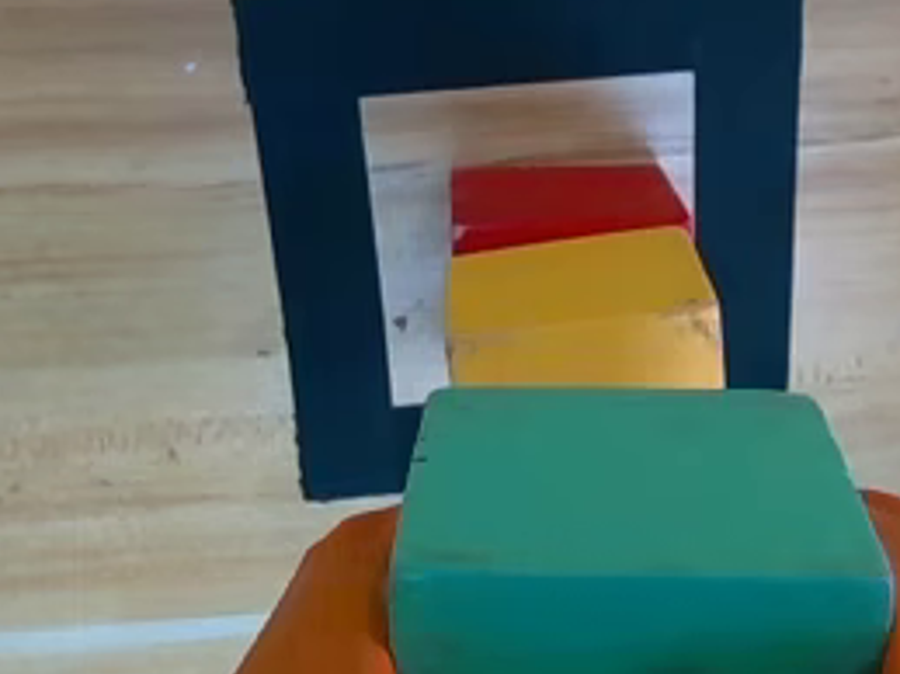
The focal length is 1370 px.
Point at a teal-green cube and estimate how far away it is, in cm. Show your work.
Position in the image: (641, 585)
Edges: (394, 649), (884, 649)
Apparent size = 884 − 394 = 490 px
True size ≈ 4.1 cm
Depth = focal length × true size ÷ apparent size = 1370 × 4.1 ÷ 490 = 11.5 cm
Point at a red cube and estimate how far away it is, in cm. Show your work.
Position in the image: (502, 203)
Edges: (451, 210), (684, 201)
Apparent size = √((684 − 451)² + (210 − 201)²) = 233 px
True size ≈ 4.1 cm
Depth = focal length × true size ÷ apparent size = 1370 × 4.1 ÷ 233 = 24.1 cm
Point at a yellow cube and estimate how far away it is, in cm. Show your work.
Position in the image: (609, 307)
Edges: (446, 309), (717, 309)
Apparent size = 717 − 446 = 271 px
True size ≈ 4.0 cm
Depth = focal length × true size ÷ apparent size = 1370 × 4.0 ÷ 271 = 20.2 cm
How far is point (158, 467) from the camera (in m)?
0.284
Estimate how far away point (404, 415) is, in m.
0.282
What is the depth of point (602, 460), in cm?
12.6
